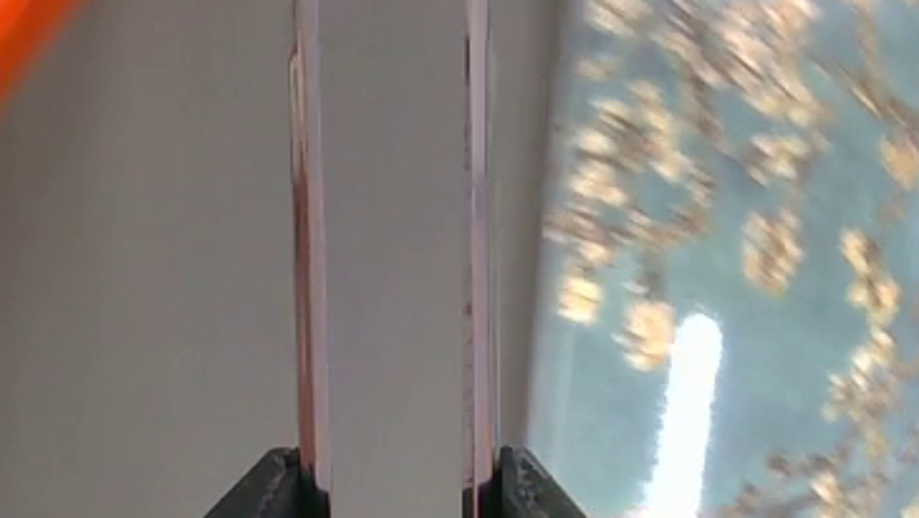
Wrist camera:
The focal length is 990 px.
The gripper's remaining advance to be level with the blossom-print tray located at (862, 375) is 15.1 centimetres.
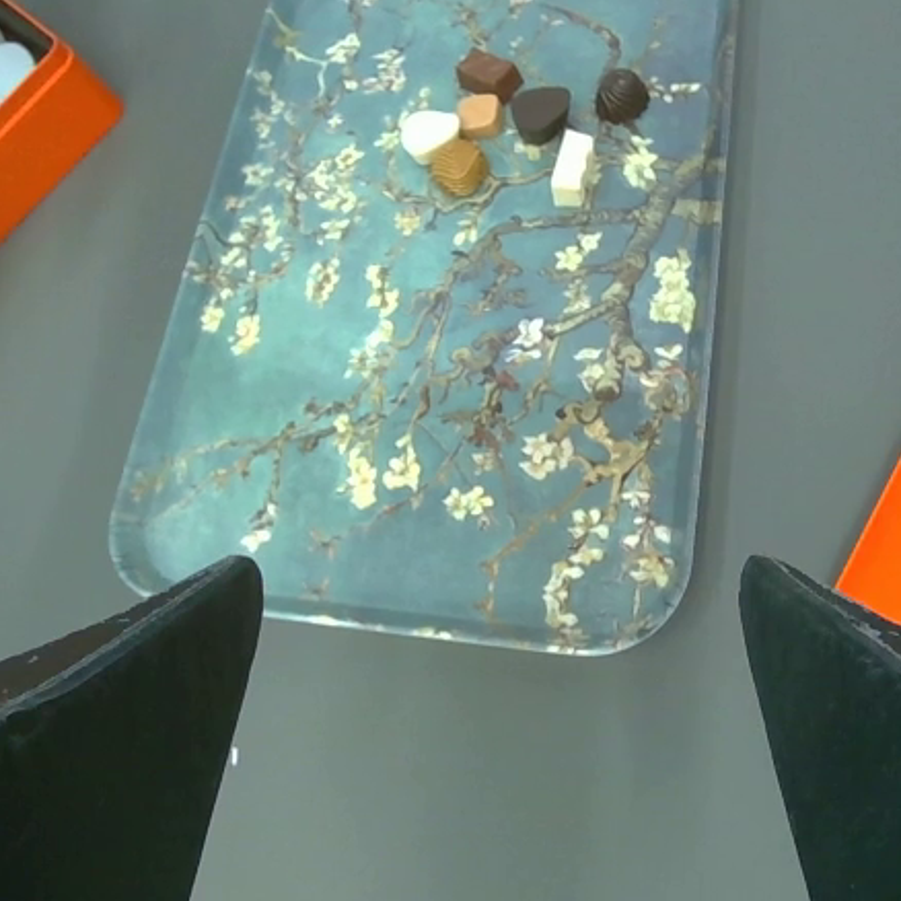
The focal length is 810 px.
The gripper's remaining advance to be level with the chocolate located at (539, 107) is 35.6 centimetres.
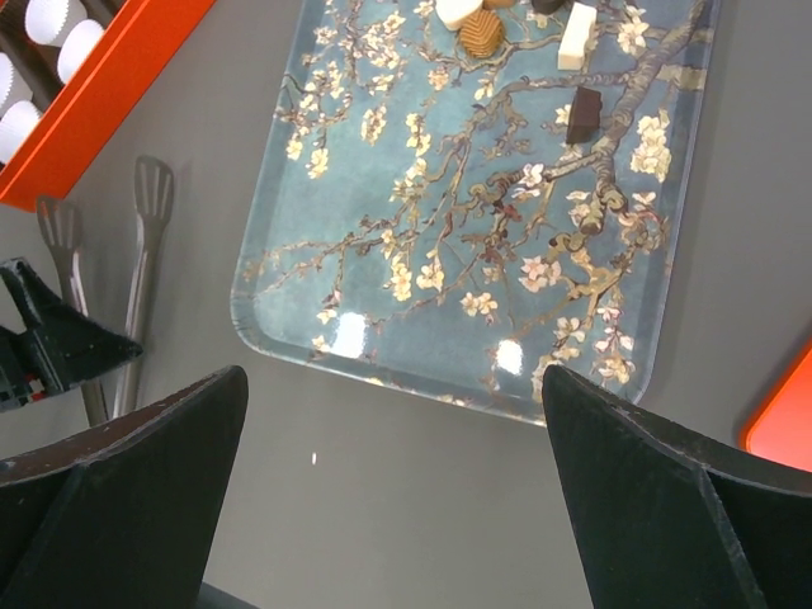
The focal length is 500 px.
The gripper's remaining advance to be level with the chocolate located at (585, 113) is 21.0 centimetres.
